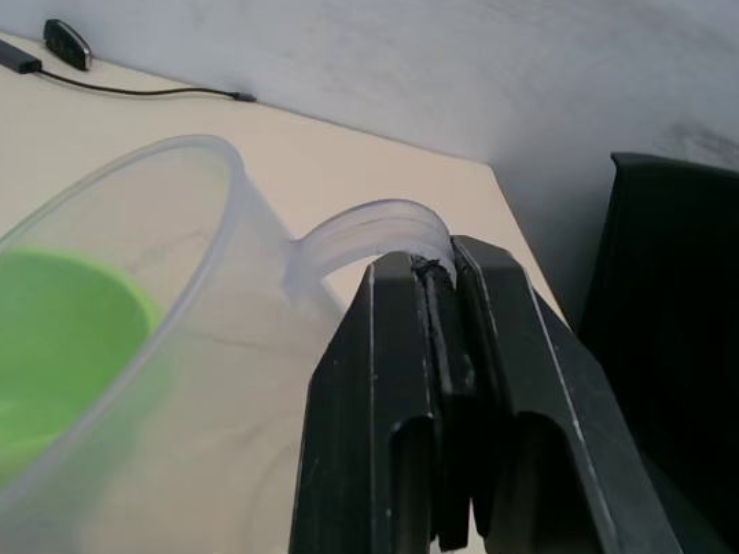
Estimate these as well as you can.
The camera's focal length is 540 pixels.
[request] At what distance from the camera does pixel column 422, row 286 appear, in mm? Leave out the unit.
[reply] 74
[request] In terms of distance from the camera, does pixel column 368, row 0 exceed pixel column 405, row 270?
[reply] yes
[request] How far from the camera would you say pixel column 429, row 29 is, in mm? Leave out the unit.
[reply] 644
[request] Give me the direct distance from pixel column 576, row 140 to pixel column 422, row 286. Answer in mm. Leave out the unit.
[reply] 744
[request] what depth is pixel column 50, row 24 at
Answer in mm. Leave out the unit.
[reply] 594
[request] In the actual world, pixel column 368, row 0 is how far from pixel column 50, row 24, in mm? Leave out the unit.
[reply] 351
